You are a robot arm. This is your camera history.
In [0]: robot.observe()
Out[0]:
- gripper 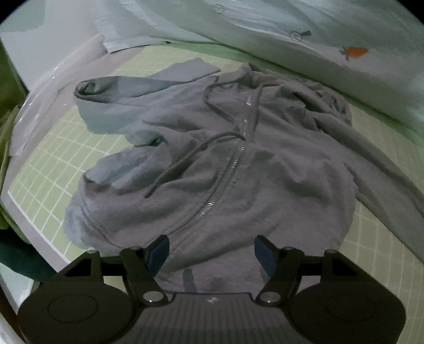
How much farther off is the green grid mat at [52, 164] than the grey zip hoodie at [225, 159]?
Around 5.5 cm, I think.
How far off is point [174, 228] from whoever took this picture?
I'd say 22.3 cm.
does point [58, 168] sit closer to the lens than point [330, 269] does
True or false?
false
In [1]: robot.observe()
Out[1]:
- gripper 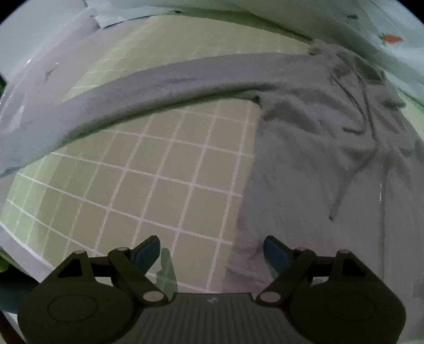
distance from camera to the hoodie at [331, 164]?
20.5 cm from the camera.
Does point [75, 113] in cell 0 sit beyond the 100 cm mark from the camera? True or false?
false
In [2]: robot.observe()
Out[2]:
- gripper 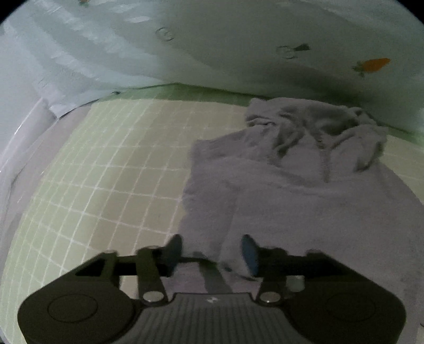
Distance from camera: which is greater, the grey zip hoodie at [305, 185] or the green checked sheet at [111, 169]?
the green checked sheet
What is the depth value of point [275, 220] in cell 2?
Close to 19.8 cm.
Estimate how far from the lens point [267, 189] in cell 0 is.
Looks like 24.6 cm.
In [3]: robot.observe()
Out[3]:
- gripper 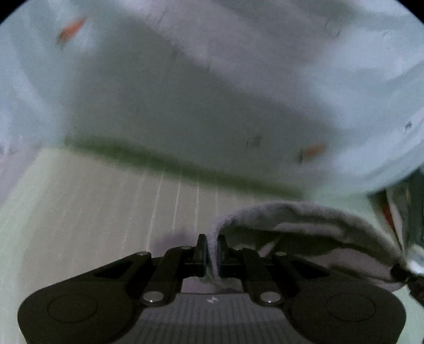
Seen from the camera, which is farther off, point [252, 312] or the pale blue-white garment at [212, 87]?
That's the pale blue-white garment at [212, 87].
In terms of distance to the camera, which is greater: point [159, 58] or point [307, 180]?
Point [307, 180], I'd say.
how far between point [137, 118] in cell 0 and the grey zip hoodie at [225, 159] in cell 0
Roughly 19.7 cm in a straight line.
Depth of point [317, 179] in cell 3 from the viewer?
Estimated at 43.2 cm.
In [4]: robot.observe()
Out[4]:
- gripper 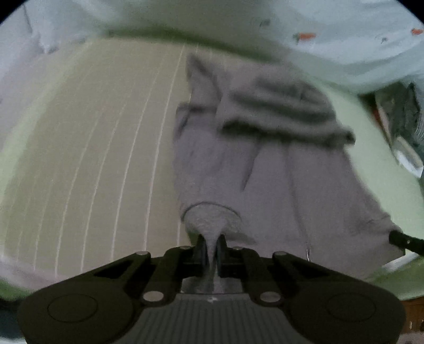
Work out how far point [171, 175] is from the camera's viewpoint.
24.9 cm or so.
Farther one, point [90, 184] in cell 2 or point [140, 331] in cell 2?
My answer is point [90, 184] in cell 2.
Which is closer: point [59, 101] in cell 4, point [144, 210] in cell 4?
point [144, 210] in cell 4
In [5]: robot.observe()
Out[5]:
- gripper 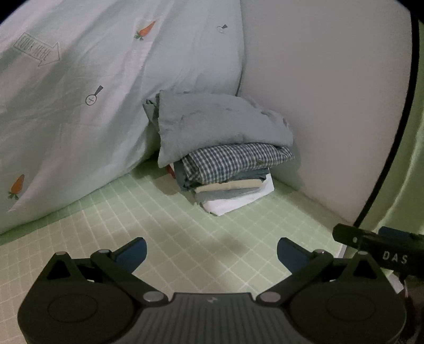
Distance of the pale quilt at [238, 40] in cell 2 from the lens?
The camera is 22.4 cm from the pale quilt at [238, 40] in cell 2.
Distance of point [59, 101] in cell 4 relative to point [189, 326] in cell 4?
I get 43.5 cm.
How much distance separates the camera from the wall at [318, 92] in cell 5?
49.5 cm, roughly.
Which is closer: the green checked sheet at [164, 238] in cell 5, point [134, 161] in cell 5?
The closer one is the green checked sheet at [164, 238] in cell 5.
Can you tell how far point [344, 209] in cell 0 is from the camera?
It's 23.0 cm away.
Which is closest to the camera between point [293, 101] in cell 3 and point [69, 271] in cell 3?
Going with point [69, 271] in cell 3.
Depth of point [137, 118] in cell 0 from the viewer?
That's 33.0 cm.
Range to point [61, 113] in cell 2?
I'd estimate 48.8 cm.
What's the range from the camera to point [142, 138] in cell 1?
Roughly 21.6 cm.
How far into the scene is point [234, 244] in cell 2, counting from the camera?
Point [234, 244] in cell 2 sits about 18.8 cm away.
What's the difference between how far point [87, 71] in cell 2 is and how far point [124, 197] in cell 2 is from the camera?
Roughly 9.7 cm.
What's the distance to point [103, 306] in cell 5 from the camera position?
5.0 cm, roughly.
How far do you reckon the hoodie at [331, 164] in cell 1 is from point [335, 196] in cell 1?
I'd say 4.1 cm.
